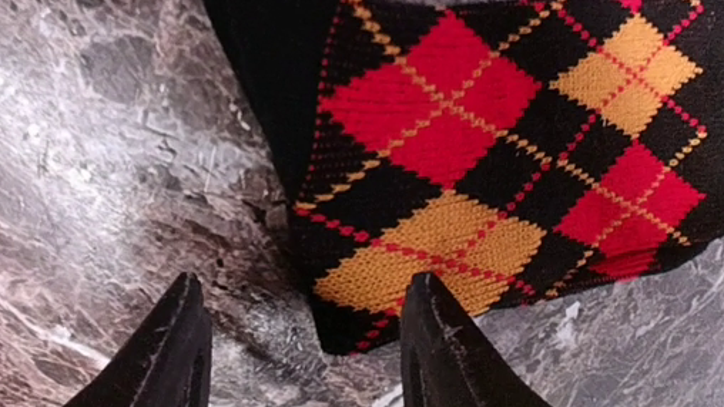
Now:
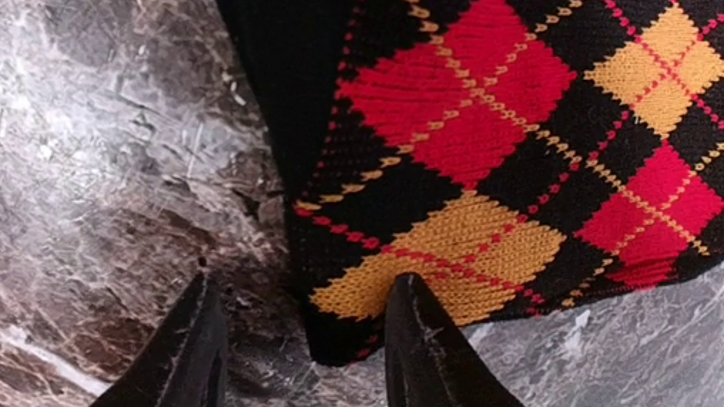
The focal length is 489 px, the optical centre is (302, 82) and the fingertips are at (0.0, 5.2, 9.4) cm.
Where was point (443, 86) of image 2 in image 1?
[412, 99]
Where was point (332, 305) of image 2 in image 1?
[331, 294]
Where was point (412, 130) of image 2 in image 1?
[388, 137]
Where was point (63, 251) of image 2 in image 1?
[102, 258]
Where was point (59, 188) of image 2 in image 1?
[97, 205]
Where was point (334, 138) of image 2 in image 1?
[320, 145]
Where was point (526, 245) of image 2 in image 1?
[510, 239]
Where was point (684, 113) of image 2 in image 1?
[654, 113]
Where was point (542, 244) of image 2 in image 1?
[524, 238]
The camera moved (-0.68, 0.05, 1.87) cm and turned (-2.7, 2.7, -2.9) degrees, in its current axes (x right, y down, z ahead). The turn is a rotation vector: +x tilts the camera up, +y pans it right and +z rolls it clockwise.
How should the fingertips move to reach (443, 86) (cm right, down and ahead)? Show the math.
Same point in image 1: (412, 99)
Lens distortion: small
Corrected for the turn = (412, 99) rotated by (2.7, -2.7, 2.9) degrees = (388, 81)
Parallax in x = 388 − 443 = -55 px
Pixels from centre = 388 − 302 = 86 px
Depth = (focal length × move right − pixels from centre × move ahead) / parallax = (489 × (-0.68) − 86 × 1.87) / (-55) = (-332.52 − 160.82) / (-55) = -493.34 / (-55) = 9.0 cm
Right of the camera = (x − centre x) × depth / focal length = (443 − 302) × 9.0 / 489 = 2.6 cm
Down from the camera = (y − centre y) × depth / focal length = (86 − 82) × 9.0 / 489 = 0.1 cm
Offset = (right, down, depth) − fingertips = (2.6, 0.1, 9.0) − (0.0, 5.2, 9.4) = (2.6, -5.1, -0.4) cm
Would the fingertips close on that exact spot? no
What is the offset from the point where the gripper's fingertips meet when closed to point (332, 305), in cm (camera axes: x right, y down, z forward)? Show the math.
Same point in image 1: (331, 294)
Lens distortion: large, but it has little effect on this depth
Corrected for the turn = (331, 294) rotated by (2.7, -2.7, 2.9) degrees = (298, 268)
Parallax in y = 268 − 305 = -37 px
Pixels from centre = 268 − 82 = 186 px
Depth = (focal length × move down − pixels from centre × move ahead) / parallax = (489 × 0.05 − 186 × 1.87) / (-37) = (24.45 − 347.82) / (-37) = -323.37 / (-37) = 8.7 cm
Right of the camera ≈ 0.6 cm
Down from the camera ≈ 4.3 cm
Offset = (right, down, depth) − fingertips = (0.6, 4.3, 8.7) − (0.0, 5.2, 9.4) = (0.6, -0.9, -0.7) cm
Would the fingertips close on that exact spot? maybe
